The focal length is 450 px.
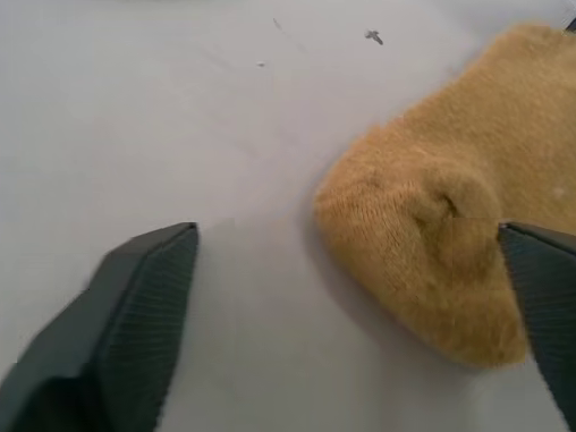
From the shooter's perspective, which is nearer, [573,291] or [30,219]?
[573,291]

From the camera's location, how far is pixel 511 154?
4.93 inches

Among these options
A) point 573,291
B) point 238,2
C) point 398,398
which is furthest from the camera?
point 238,2

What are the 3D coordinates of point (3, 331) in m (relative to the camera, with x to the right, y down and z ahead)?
(-0.054, 0.022, 0.087)

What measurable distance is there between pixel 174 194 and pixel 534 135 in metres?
0.105

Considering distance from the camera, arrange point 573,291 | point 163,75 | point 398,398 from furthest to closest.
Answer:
point 163,75
point 398,398
point 573,291

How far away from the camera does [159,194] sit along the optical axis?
11.1 centimetres

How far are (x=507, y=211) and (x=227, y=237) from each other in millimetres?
73

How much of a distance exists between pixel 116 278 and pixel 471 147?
0.099m

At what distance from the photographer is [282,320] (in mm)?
99

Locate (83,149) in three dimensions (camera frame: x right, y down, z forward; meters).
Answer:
(-0.052, -0.017, 0.114)

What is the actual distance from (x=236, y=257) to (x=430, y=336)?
1.85 inches

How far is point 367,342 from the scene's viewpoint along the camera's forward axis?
0.327ft

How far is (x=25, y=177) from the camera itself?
0.350 ft

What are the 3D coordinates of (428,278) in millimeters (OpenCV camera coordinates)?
(31, 14, 99)

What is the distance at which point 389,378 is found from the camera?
0.097 metres

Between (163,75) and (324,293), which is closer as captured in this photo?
(324,293)

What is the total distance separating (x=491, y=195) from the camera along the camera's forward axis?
10.8 cm

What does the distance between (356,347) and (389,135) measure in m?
0.060

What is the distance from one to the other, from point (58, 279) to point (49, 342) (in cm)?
3.4

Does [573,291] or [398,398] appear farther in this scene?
[398,398]

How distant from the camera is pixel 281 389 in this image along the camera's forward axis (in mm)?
91

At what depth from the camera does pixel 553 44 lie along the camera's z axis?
158 millimetres
